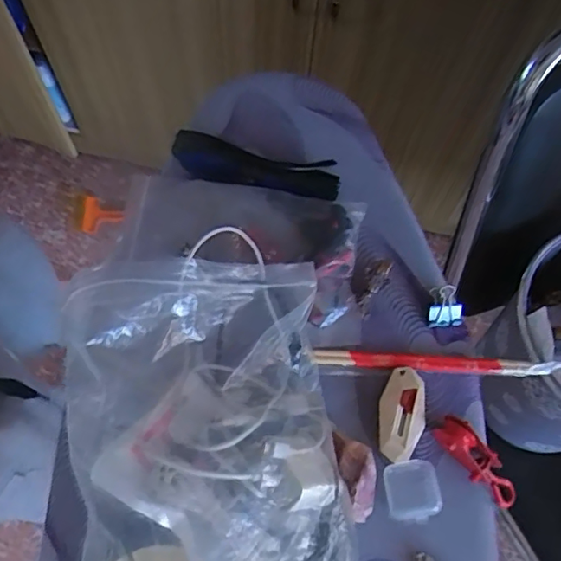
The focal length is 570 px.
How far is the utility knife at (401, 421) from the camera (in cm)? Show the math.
Edges: (402, 367), (401, 462)
Real size across the view ≈ 6.7 cm
Apparent size = √((402 − 401)² + (462 − 367)²) = 95 px
Depth = focal length × real size ÷ apparent size = 570 × 6.7 ÷ 95 = 40.2 cm
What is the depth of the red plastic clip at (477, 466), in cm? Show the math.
Edges: (438, 420), (514, 504)
Real size across the view ≈ 7.7 cm
Apparent size = √((514 − 438)² + (504 − 420)²) = 113 px
Depth = focal length × real size ÷ apparent size = 570 × 7.7 ÷ 113 = 38.8 cm
